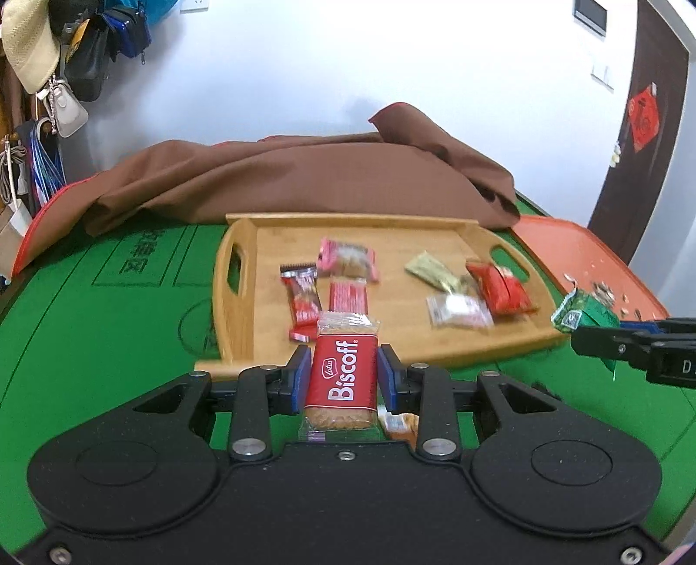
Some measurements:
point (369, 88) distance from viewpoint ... 835 mm
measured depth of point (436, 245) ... 439 mm
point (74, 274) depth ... 303 mm
